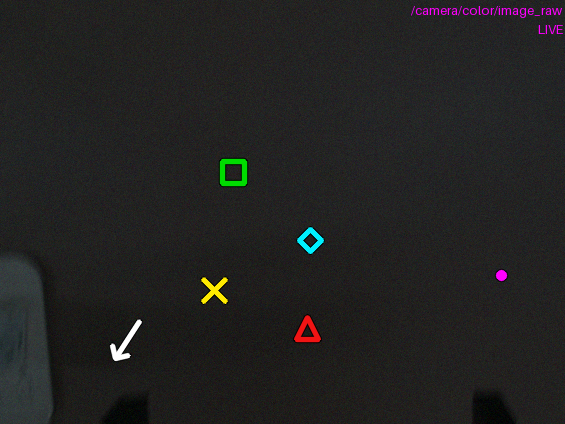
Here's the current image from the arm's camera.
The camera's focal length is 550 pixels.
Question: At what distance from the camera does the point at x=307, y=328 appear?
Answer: Depth: 64.3 cm.

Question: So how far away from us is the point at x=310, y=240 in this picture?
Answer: Approximately 63.4 cm.

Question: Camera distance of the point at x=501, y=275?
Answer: Roughly 59.6 cm.

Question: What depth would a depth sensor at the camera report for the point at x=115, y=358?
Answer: I'd estimate 69.0 cm.

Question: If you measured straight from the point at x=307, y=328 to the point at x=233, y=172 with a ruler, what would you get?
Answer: 20.1 cm

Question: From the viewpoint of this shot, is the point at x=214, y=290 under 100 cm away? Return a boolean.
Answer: True

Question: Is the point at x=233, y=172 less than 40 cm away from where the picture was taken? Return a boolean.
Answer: False

